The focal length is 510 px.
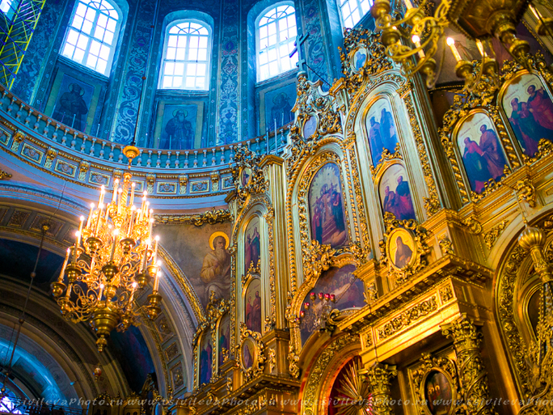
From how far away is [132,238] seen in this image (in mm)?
9102

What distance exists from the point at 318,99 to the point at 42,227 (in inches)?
304

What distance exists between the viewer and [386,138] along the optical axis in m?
9.10

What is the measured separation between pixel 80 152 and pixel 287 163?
5.67 meters

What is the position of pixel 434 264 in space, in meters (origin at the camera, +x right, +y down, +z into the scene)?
(2.06, 0.75, 6.72)

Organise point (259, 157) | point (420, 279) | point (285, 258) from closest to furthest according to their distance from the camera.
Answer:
point (420, 279) → point (285, 258) → point (259, 157)

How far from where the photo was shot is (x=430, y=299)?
6.92m

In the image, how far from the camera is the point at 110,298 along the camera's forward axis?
8.05 metres

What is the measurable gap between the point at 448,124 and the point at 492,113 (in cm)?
81

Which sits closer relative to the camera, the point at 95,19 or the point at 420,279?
the point at 420,279

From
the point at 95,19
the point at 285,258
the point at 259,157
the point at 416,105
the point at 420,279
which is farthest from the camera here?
the point at 95,19

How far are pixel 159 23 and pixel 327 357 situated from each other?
43.0 ft

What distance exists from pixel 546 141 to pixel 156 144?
11.2 metres

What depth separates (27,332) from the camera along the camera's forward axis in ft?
49.1

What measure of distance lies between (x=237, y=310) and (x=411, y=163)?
210 inches

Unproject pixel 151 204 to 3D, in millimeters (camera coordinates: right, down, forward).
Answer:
(-3373, -88, 13899)

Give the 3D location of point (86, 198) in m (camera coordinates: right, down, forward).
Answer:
(-4.83, -0.23, 13.11)

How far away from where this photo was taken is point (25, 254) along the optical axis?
46.1ft

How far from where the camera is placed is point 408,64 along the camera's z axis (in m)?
5.11

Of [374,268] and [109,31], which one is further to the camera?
[109,31]

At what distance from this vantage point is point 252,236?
1204cm

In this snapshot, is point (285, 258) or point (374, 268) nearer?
point (374, 268)

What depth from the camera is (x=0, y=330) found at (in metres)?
14.6
